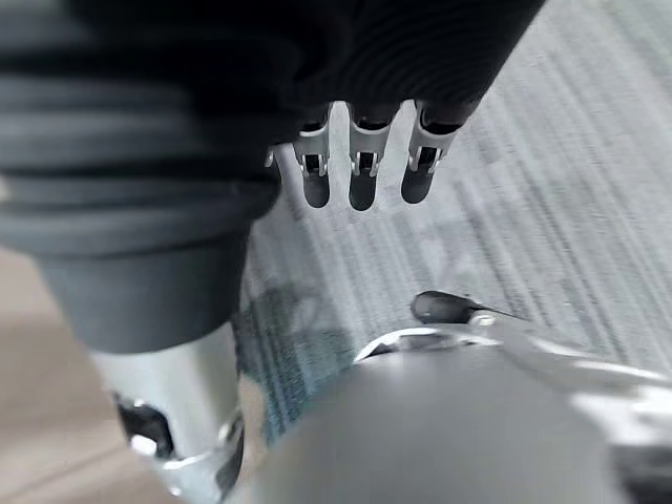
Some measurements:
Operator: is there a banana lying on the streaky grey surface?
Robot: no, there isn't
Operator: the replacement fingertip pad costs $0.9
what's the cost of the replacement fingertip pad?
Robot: $0.9
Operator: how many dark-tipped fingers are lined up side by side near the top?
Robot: there are three of them.
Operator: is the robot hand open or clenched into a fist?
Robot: open
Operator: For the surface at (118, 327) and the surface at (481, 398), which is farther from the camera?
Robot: the surface at (481, 398)
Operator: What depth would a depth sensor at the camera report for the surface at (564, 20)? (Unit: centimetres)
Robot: 57.2 cm
